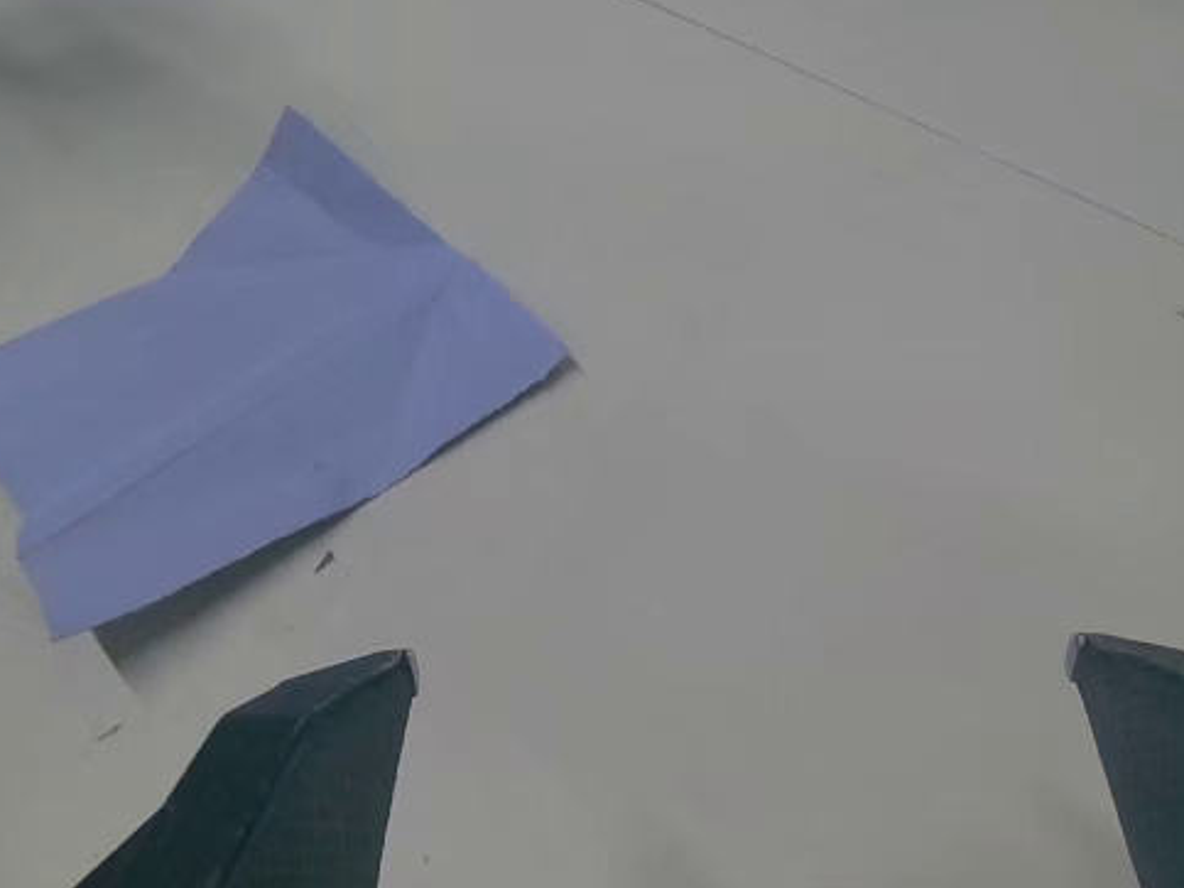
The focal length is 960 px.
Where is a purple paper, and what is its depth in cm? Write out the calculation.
Location: (239, 398)
Opposite edges: (23, 522), (431, 233)
Apparent size = sqrt((431 - 23)^2 + (522 - 233)^2) = 500 px
True size ≈ 12.7 cm
Depth = focal length * true size / apparent size = 960 * 12.7 / 500 = 24.4 cm
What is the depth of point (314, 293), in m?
0.258
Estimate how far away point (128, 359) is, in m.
0.245
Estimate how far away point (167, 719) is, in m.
0.205
